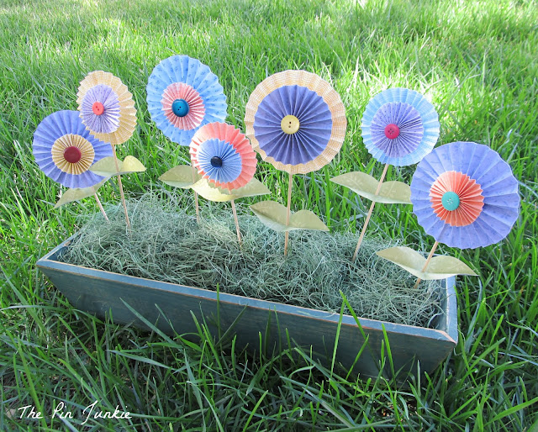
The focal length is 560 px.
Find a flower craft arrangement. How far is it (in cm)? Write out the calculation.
Location: (292, 146)
Endpoints: (50, 116), (517, 197)
Apparent size = √((517 − 50)² + (197 − 116)²) = 474 px
Real size ≈ 45.9 cm
Depth = focal length × real size ÷ apparent size = 560 × 45.9 ÷ 474 = 54.2 cm
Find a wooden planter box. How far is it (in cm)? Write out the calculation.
Location: (259, 319)
Endpoints: (37, 266), (450, 350)
Apparent size = √((450 − 37)² + (350 − 266)²) = 421 px
Real size ≈ 42.5 cm
Depth = focal length × real size ÷ apparent size = 560 × 42.5 ÷ 421 = 56.5 cm
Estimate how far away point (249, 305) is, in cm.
55.2
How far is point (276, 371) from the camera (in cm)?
57.6
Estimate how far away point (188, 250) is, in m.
0.625
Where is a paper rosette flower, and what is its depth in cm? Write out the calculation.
Location: (465, 195)
Endpoints: (422, 160), (509, 230)
Apparent size = √((509 − 422)² + (230 − 160)²) = 112 px
Real size ≈ 9.8 cm
Depth = focal length × real size ÷ apparent size = 560 × 9.8 ÷ 112 = 49.0 cm
